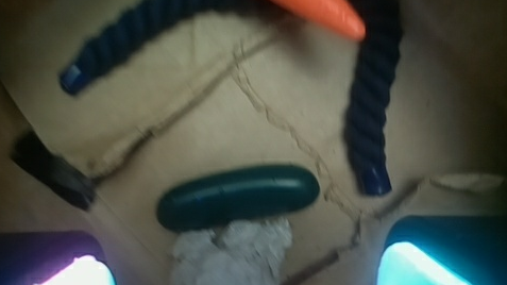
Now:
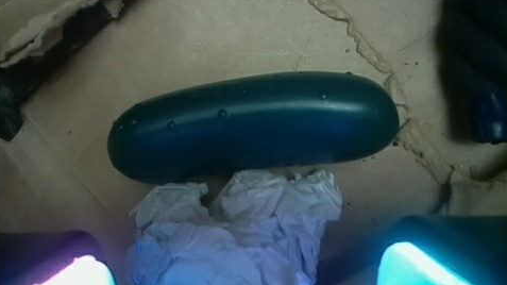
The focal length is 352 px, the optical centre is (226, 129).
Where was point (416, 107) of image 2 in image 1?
[335, 177]
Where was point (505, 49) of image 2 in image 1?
[377, 145]
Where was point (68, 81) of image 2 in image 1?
[127, 173]
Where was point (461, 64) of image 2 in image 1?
[354, 153]
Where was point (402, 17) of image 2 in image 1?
[322, 125]
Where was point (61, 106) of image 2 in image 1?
[122, 188]
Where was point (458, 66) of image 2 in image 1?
[353, 154]
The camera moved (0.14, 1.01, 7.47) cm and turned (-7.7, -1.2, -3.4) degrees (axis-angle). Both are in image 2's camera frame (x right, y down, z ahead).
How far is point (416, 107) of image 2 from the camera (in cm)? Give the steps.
Match in image 1: (335, 177)
Lens distortion: small
With the camera's turn undone = (335, 177) rotated by (7.7, 1.2, 3.4) degrees = (340, 136)
Shift in x = 340 - 416 = -76 px
Pixels from centre = 340 - 226 = 114 px
Depth = (focal length · move right - pixels from centre · move ahead) / shift = (352 · 0.14 - 114 · 7.47) / (-76) = (49.28 - 851.58) / (-76) = -802.3 / (-76) = 10.6 cm
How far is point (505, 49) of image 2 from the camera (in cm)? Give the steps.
Match in image 1: (377, 145)
Lens distortion: too large to triangulate
Estimated depth ≈ 8.5 cm
